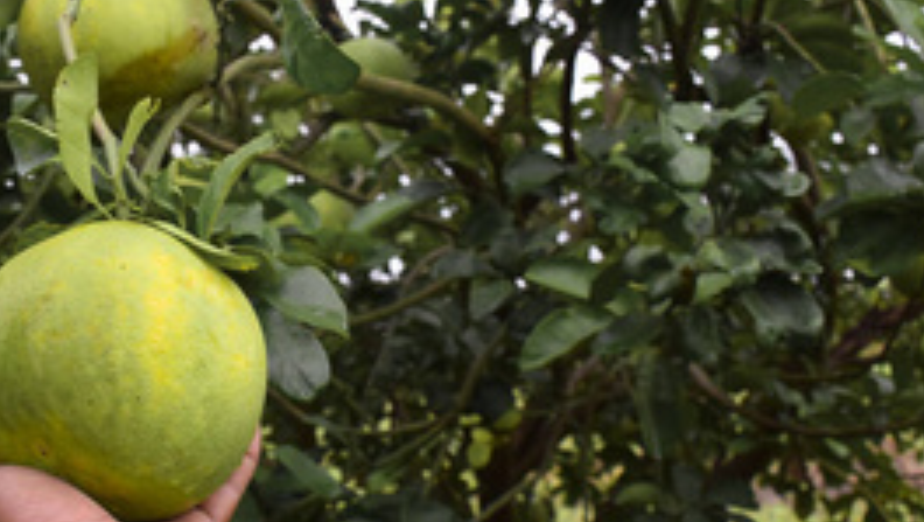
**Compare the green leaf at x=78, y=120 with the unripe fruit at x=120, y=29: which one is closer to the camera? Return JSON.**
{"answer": "green leaf"}

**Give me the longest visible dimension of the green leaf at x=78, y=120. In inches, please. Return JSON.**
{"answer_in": 2.7}

